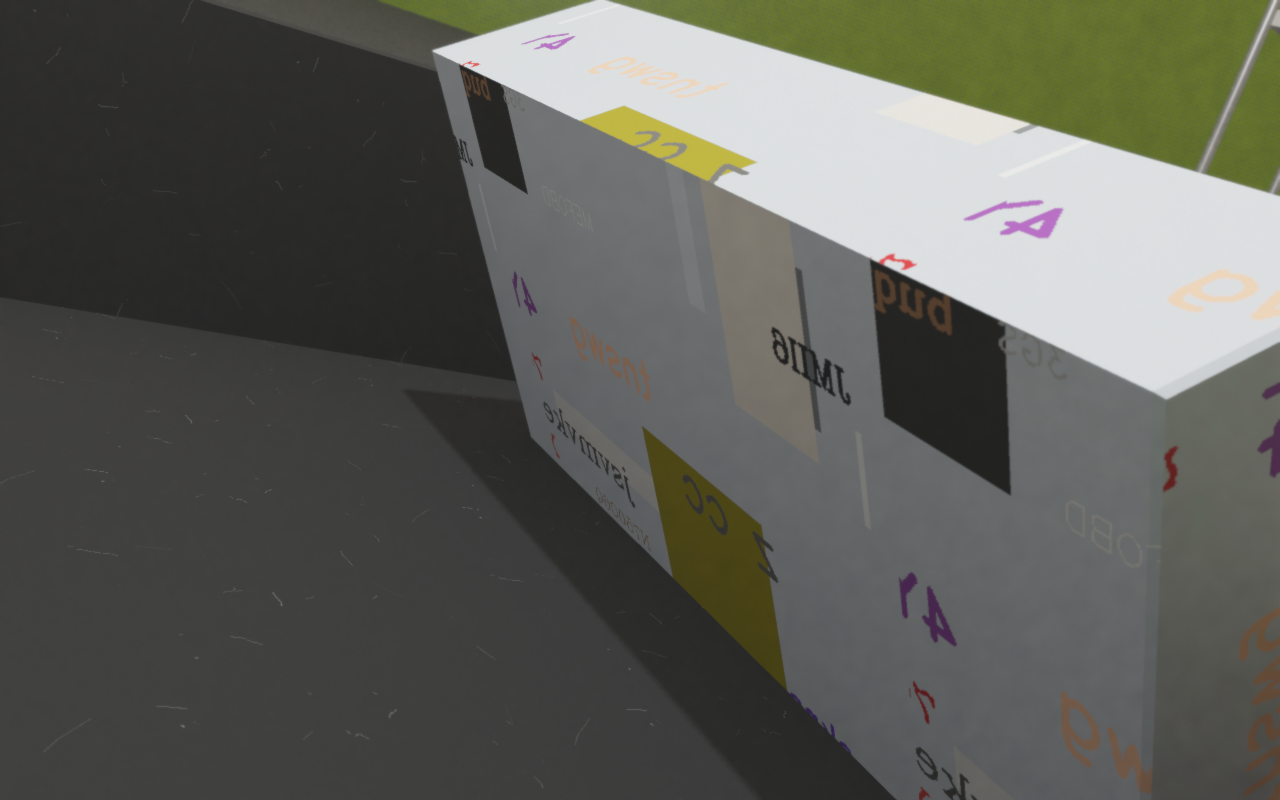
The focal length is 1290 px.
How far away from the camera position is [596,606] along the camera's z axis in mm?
226

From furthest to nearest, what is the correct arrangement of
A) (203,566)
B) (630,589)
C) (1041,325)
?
(630,589) → (203,566) → (1041,325)

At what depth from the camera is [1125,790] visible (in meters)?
0.140

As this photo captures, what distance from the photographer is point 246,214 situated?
0.968 ft

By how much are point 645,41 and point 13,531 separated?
0.441 ft

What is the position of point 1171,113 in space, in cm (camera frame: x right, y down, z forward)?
(143.2, -77.2, 348.6)

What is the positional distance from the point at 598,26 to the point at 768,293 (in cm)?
10.5

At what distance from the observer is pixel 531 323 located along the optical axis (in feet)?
0.884

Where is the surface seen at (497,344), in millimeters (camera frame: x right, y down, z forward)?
(-37, -15, 339)

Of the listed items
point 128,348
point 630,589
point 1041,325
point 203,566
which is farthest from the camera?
point 128,348

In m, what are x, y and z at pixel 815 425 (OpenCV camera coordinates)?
(0.023, 0.003, 0.172)

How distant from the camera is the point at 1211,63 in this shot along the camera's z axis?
11.330 ft

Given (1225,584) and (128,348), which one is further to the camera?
(128,348)

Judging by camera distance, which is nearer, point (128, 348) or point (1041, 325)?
point (1041, 325)

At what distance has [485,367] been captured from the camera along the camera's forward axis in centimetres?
34.0

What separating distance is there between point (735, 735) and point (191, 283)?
171 millimetres

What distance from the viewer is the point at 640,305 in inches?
8.31

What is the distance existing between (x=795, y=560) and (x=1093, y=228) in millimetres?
74

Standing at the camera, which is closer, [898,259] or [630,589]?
[898,259]

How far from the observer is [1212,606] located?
0.422 feet

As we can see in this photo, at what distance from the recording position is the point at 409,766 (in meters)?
0.162

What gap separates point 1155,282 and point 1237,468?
0.066 feet

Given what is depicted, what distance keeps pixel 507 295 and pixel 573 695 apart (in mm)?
109
